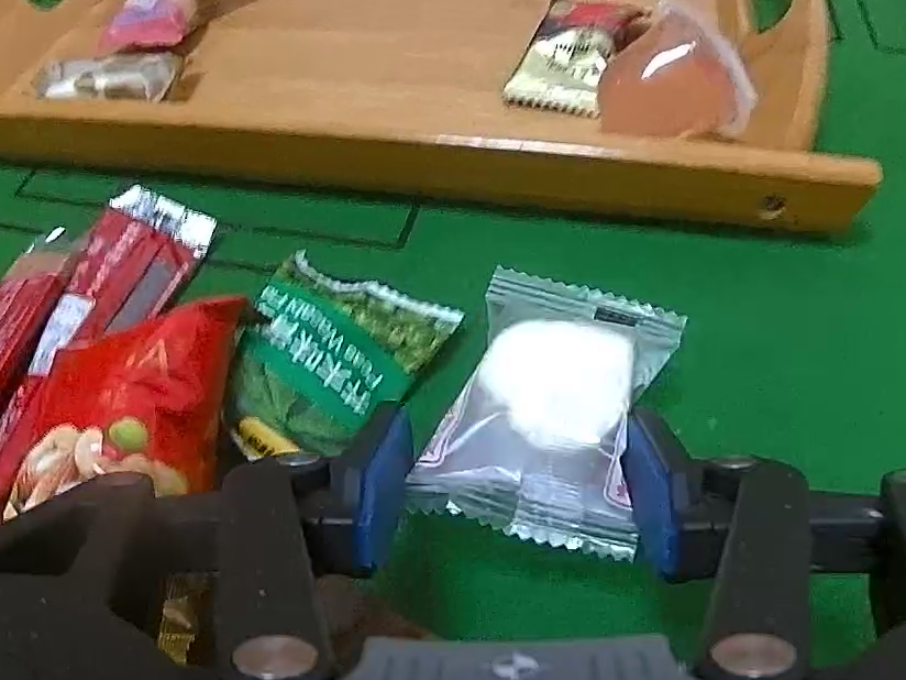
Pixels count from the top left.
[request] Swiping on a touchscreen showing this image from the white sweet straight over to the green pack, would the swipe go left or right?
[reply] Left
[request] To push the white sweet closer to the green pack, which way in the camera image should the gripper shove it, right or left?
[reply] Left
